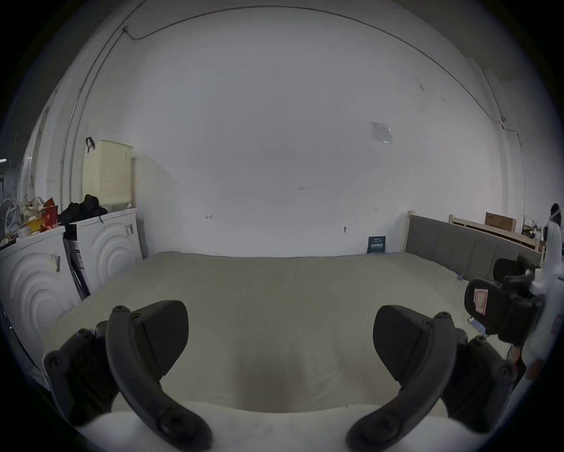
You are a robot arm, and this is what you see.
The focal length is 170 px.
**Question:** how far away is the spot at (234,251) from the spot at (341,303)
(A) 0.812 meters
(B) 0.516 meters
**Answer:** A

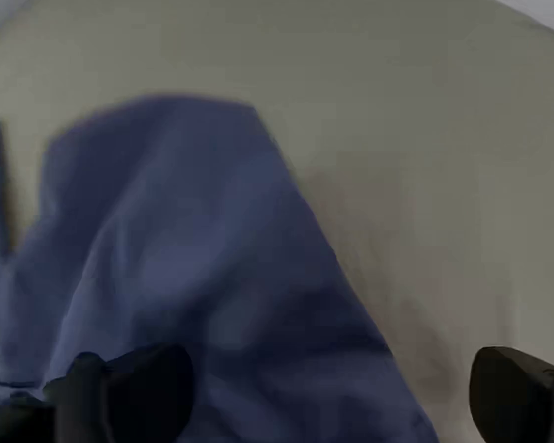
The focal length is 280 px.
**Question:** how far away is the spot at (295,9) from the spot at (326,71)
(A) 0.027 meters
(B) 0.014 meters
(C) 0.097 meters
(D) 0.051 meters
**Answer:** C

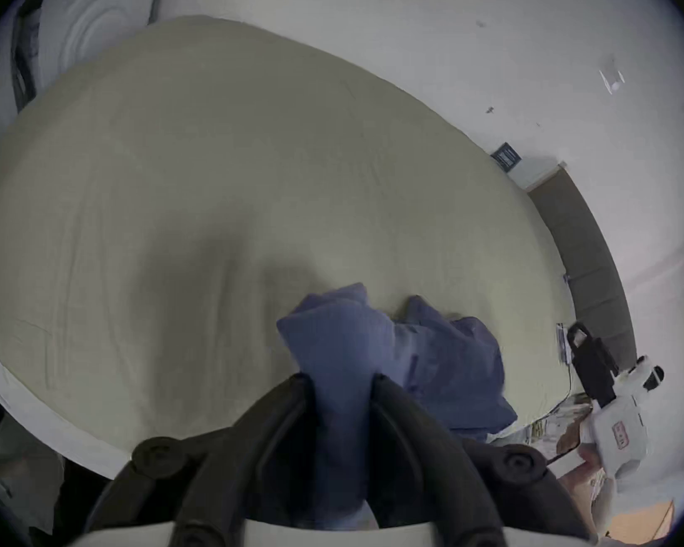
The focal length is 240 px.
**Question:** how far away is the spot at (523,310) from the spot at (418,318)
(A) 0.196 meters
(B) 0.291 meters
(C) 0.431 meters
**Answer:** C

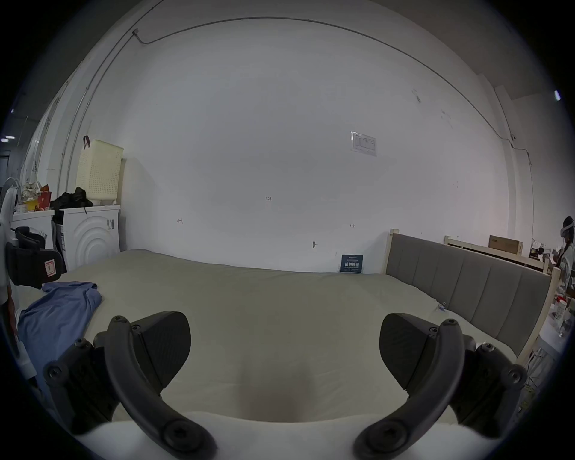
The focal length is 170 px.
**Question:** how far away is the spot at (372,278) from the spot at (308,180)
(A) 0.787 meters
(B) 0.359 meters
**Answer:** A

